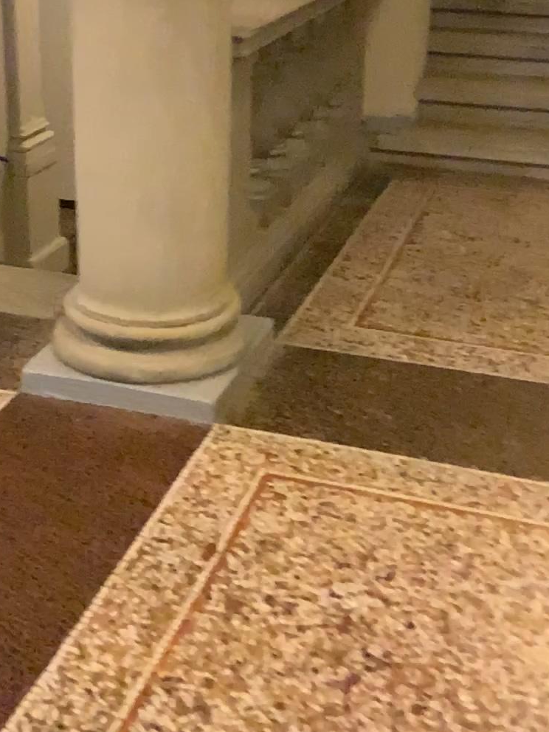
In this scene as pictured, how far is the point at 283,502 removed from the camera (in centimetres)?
258

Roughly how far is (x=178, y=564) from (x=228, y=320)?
0.79 m

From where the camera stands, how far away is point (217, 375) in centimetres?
294

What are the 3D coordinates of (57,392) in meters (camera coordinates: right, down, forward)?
(-0.55, 0.07, 2.98)

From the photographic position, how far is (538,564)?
2.41m

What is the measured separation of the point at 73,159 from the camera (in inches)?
109

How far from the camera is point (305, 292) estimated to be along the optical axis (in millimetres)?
3662

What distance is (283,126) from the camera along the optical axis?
12.8 feet

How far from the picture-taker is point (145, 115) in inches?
106

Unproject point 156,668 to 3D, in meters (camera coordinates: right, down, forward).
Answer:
(-0.21, 0.52, 2.09)

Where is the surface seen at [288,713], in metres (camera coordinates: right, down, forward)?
(0.02, 0.57, 2.01)

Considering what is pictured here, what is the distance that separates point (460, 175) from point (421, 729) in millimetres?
3258

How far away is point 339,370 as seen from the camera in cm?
318

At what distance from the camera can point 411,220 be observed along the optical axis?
4356 mm
